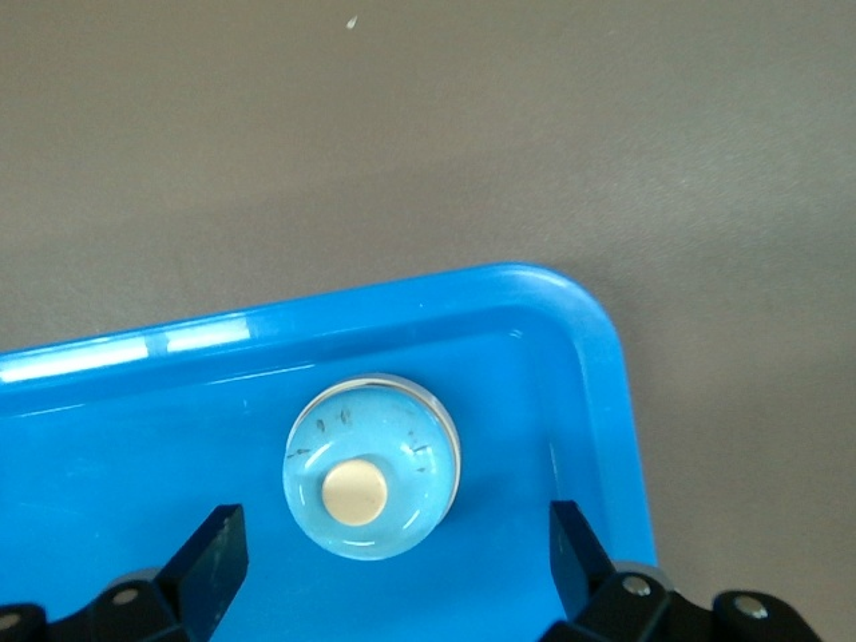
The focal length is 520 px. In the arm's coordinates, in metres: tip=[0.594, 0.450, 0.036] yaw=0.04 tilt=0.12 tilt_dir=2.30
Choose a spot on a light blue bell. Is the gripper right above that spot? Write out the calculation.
Light blue bell: pixel (372, 463)
Going straight down, the gripper lands at: (397, 511)
Offset right in the picture ~ -0.006 m
Offset up in the picture ~ 0.017 m
Picture right, in the arm's axes = (cos(yaw), sin(yaw)) = (cos(0.04), sin(0.04)) = (0.999, 0.040)
Picture up, in the arm's axes = (-sin(yaw), cos(yaw)) = (-0.040, 0.999)
Move = offset right * picture right + offset up * picture up = -0.006 * (0.999, 0.040) + 0.017 * (-0.040, 0.999) = (-0.007, 0.017) m
Target = tip + move = (0.594, 0.450) + (-0.007, 0.017) = (0.587, 0.467) m
Distance to move = sqrt((-0.007)**2 + 0.017**2) = 0.018 m
Lined up (within 0.02 m)? 0.018 < 0.02, so yes
